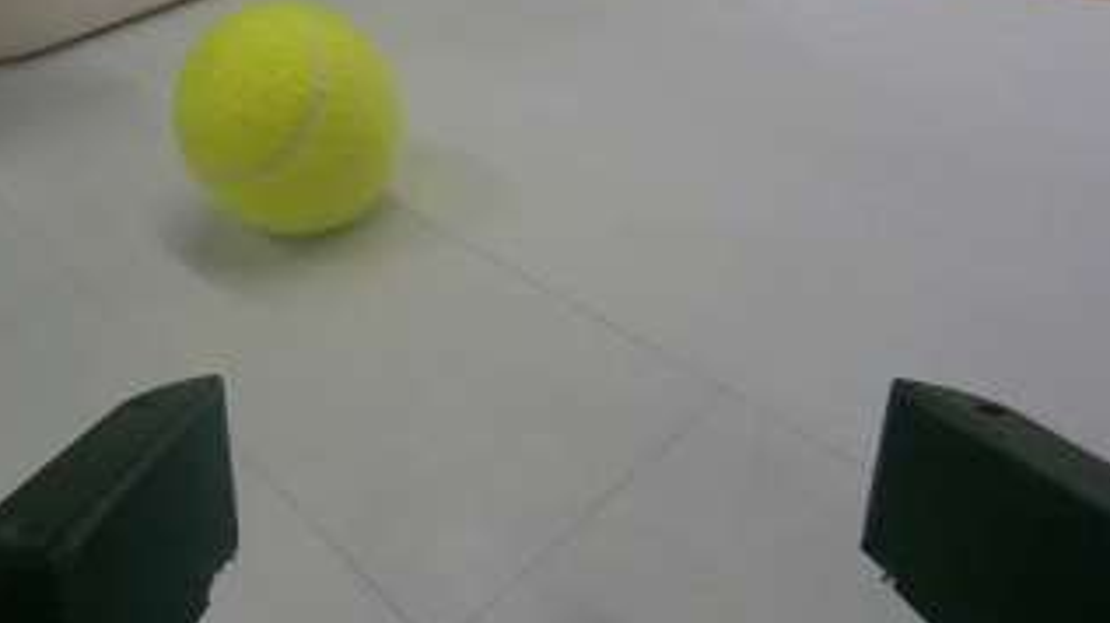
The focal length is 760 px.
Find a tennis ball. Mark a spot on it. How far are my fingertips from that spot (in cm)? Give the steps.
Where the fingertips would meet: pixel (538, 421), depth: about 11.2 cm
Tennis ball: pixel (285, 89), depth: about 20.1 cm
Forward = object depth - fingertip depth = 20.1 - 11.2 = 8.9 cm
Right of the fingertips: about -6.0 cm
Down from the fingertips: about -8.3 cm
Distance = sqrt(forward^2 + right^2 + down^2) = sqrt(8.9^2 + (-6.0)^2 + (-8.3)^2) = 13.6 cm
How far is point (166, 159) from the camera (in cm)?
28.9
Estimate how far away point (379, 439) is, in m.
0.182
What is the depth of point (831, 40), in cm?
31.7
